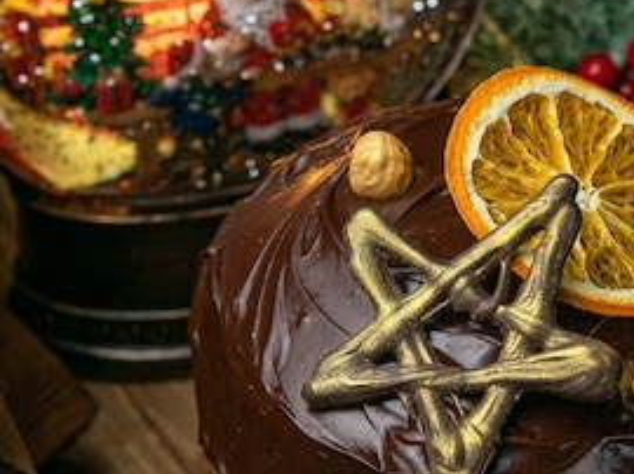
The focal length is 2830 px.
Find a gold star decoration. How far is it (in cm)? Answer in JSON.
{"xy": [466, 294], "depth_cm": 58.6}
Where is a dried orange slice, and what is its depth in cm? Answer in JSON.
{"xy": [611, 179], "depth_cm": 61.5}
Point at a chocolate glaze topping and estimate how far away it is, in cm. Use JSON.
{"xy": [548, 447], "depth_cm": 58.1}
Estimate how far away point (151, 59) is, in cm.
74.2
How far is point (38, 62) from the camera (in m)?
0.74
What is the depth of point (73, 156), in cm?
75.8
